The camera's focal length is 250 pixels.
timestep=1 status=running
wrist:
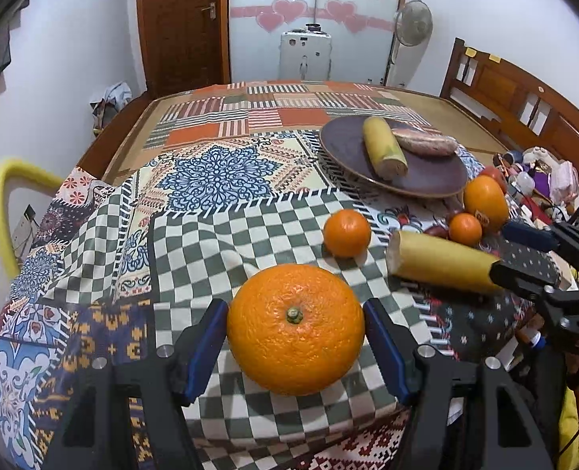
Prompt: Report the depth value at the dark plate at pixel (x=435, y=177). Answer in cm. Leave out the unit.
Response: 25.2

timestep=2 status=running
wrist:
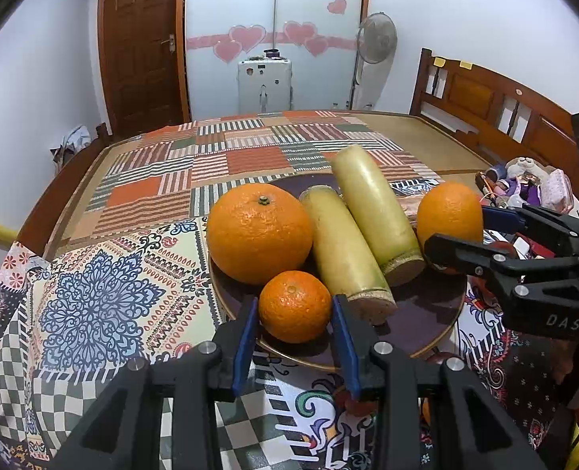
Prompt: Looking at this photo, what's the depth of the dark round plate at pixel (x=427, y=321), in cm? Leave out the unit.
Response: 12.9

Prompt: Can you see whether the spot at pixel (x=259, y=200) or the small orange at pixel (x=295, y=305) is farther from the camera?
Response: spot at pixel (x=259, y=200)

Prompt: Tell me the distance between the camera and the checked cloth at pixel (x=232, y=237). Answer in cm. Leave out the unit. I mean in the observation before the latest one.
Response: 20.1

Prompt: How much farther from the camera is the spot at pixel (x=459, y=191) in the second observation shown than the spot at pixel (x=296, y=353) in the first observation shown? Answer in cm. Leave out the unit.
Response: 4.0

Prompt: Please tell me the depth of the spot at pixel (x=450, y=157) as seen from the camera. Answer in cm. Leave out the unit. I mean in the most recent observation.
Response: 88.7

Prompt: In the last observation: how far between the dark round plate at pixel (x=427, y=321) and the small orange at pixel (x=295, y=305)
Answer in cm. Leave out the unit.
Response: 8.8

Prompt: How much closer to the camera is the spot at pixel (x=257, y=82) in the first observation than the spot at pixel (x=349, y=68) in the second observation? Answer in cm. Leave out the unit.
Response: 67.0

